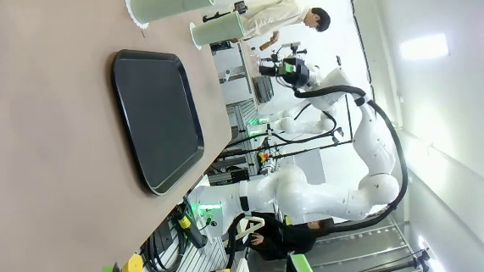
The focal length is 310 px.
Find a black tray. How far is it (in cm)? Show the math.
Pixel: (149, 80)
Edges: (141, 51), (177, 181)
Size in the image = sqrt((177 - 141)**2 + (181 - 51)**2) = 135 px
Real size ~ 26.7 cm
Distance from the camera = focal length * real size / size in the image = 310 * 26.7 / 135 = 61.3 cm
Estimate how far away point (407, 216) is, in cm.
364.2
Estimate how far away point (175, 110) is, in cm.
69.9
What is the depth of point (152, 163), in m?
0.545
